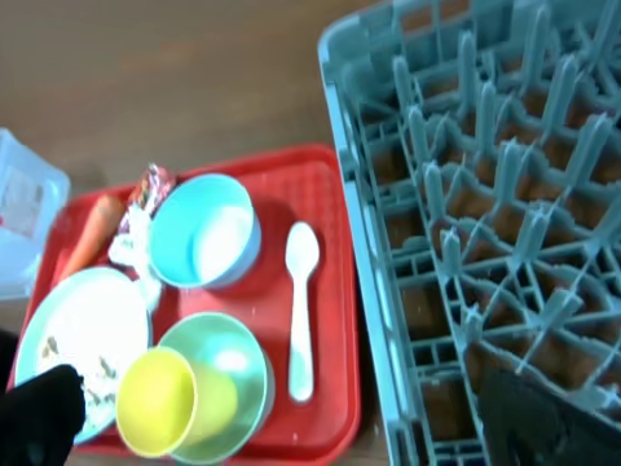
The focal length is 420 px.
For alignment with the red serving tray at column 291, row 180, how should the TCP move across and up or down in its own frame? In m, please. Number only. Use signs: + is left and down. [-0.009, +0.064]
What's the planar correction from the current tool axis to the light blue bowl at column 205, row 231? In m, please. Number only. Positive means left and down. [+0.086, +0.120]
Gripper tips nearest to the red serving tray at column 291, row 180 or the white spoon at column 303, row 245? white spoon
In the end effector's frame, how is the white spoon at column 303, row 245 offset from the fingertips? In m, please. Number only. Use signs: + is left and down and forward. [-0.020, +0.106, +0.285]
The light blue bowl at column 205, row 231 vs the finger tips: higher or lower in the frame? higher
